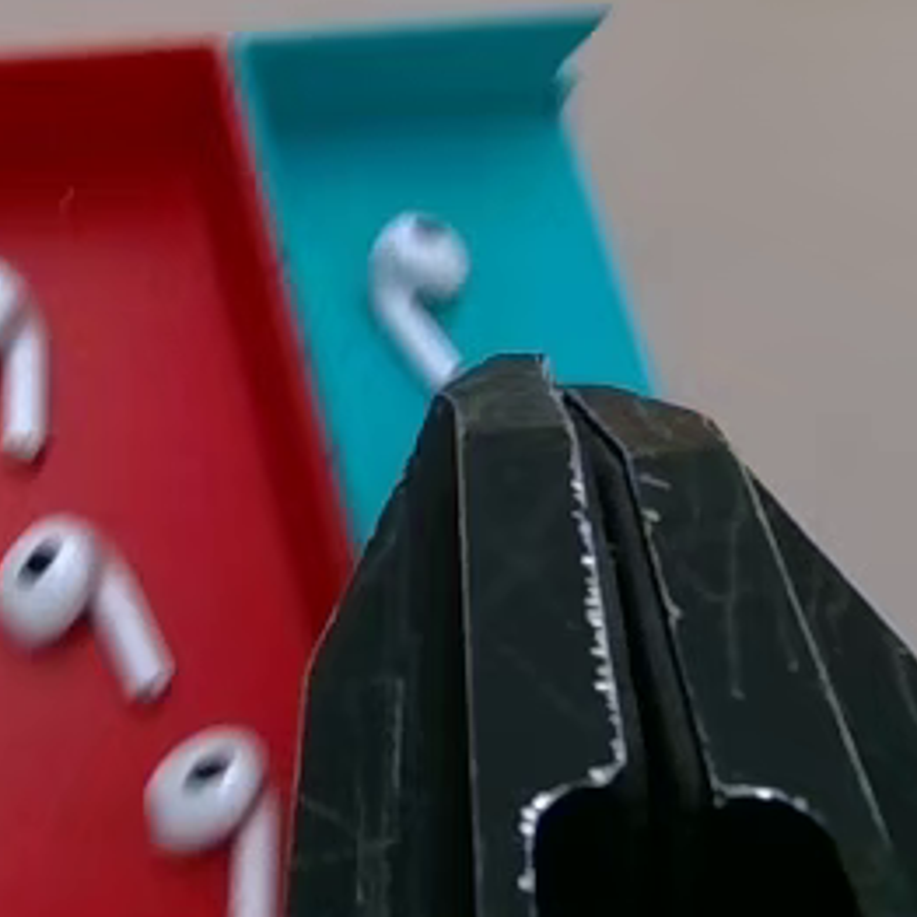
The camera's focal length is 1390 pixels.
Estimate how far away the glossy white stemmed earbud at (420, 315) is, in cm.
25.9
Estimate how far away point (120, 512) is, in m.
0.22
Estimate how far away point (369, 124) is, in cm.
26.2
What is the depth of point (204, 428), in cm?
23.2
